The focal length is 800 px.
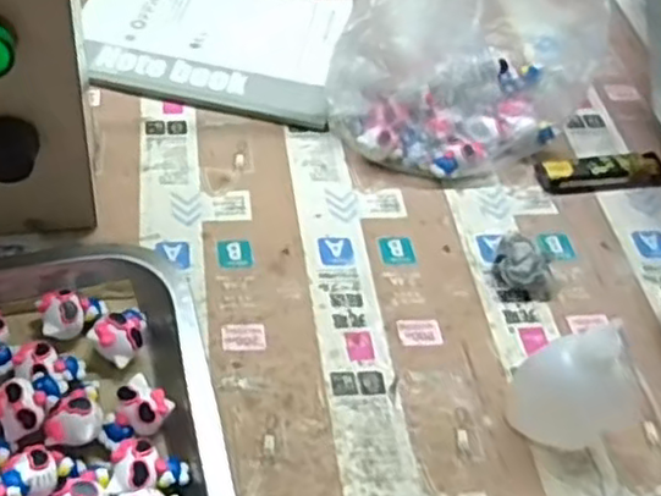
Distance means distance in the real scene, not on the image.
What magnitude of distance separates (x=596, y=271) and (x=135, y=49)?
1.083ft

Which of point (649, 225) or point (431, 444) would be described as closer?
point (431, 444)

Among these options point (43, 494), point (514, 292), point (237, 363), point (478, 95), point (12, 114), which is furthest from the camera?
point (478, 95)

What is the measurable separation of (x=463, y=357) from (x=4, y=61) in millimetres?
277

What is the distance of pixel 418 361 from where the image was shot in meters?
0.437

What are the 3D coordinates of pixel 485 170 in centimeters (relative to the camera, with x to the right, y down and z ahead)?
(9.4, -5.0, 51.4)

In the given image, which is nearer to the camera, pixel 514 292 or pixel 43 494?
pixel 43 494

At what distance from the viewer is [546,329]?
1.513ft

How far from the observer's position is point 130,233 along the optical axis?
452 millimetres

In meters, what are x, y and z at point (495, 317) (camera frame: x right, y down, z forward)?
(0.088, 0.036, 0.462)

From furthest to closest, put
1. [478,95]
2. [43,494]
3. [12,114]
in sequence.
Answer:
1. [478,95]
2. [12,114]
3. [43,494]

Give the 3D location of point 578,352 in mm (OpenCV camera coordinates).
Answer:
(107, 44, 376)

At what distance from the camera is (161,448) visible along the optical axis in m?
0.378

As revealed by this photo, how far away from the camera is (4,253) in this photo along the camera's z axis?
430 mm

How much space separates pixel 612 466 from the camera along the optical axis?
0.419 metres

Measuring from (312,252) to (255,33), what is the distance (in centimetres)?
20.0

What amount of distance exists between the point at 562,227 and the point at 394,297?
0.400 feet

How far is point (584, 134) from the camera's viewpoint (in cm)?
56.5

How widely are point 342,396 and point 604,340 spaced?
125mm

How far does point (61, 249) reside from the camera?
0.439 m

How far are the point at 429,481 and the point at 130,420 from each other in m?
0.144

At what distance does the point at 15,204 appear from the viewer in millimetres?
424

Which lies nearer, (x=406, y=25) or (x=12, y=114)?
(x=12, y=114)
